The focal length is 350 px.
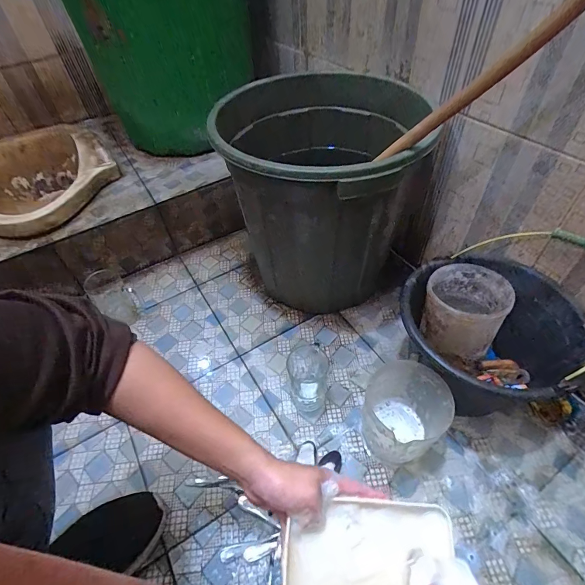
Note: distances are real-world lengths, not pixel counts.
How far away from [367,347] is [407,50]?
574 millimetres

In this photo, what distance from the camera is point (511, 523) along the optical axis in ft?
1.758

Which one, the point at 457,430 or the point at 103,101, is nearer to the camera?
the point at 457,430

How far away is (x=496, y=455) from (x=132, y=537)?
606 millimetres

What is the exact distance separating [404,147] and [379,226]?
0.154 m

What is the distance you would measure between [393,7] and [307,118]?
0.245 meters

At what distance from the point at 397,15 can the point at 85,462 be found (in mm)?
970

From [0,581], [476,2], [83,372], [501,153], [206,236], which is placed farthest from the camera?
[206,236]

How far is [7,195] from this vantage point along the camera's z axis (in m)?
0.999

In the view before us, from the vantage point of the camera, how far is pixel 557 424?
2.027 feet

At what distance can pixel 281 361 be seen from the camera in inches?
28.82

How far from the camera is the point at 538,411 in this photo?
2.081 ft

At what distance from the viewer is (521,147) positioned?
1.785 ft

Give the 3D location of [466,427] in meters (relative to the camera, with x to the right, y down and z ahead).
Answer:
(0.318, 0.248, 0.634)

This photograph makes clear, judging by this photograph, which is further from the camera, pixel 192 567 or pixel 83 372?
pixel 192 567

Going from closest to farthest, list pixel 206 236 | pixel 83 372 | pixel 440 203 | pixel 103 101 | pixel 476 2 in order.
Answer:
pixel 83 372 → pixel 476 2 → pixel 440 203 → pixel 206 236 → pixel 103 101

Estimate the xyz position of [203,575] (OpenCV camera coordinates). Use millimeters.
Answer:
(-131, 419, 512)

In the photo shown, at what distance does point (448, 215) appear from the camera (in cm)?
72.4

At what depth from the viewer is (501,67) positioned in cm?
38.5

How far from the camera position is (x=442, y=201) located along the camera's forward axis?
28.29 inches

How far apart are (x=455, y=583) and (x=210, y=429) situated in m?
0.274

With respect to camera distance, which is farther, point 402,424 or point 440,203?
point 440,203

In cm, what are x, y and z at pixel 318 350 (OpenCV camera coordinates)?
(5.7, 12.4, 74.2)
